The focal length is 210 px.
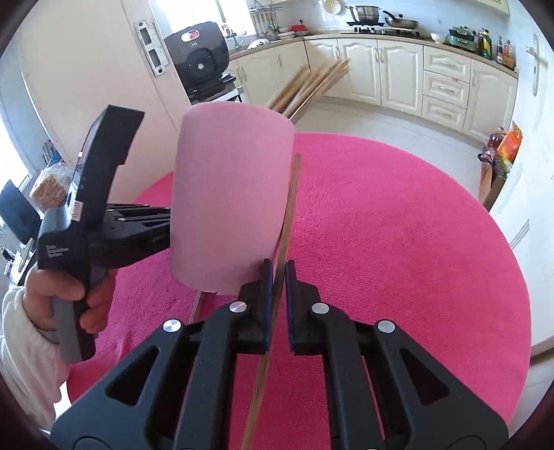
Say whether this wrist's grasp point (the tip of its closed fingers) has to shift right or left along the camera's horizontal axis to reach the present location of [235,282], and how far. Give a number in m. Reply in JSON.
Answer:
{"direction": "left", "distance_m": 0.025}

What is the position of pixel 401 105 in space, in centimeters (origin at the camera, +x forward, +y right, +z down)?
(144.0, 106.5, -93.7)

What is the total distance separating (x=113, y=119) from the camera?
0.085m

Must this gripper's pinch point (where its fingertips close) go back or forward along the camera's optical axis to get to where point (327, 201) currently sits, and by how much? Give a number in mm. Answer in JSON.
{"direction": "forward", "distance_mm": 67}

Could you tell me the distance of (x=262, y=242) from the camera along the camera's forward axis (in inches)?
4.60

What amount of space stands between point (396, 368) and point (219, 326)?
61mm

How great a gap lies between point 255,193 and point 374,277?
0.102 m

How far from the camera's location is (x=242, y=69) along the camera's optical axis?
1.369m

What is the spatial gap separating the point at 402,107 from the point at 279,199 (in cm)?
193.4

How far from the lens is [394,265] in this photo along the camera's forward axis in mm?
138

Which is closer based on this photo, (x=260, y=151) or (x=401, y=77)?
(x=260, y=151)

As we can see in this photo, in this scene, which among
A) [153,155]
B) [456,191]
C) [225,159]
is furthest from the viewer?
[153,155]

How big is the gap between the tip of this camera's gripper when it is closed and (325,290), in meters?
0.039

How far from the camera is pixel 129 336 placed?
0.143 metres

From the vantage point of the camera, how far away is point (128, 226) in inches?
4.41

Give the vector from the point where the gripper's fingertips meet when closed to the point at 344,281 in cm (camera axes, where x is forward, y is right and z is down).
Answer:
(1.3, 4.6, 1.2)

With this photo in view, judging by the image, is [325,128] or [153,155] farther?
[325,128]

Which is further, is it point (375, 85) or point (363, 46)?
point (375, 85)

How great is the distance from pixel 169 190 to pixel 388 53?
1.844 meters

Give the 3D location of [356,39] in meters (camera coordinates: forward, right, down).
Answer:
(1.257, 0.662, -1.471)

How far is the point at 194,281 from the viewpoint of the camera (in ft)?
0.365

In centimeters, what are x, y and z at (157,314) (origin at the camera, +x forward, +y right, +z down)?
(15.7, -11.1, 9.2)

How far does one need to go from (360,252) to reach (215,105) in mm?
141

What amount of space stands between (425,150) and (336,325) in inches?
63.46

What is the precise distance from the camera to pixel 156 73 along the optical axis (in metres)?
0.305

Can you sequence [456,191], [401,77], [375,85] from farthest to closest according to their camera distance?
[375,85] → [401,77] → [456,191]

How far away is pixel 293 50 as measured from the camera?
1.572 meters
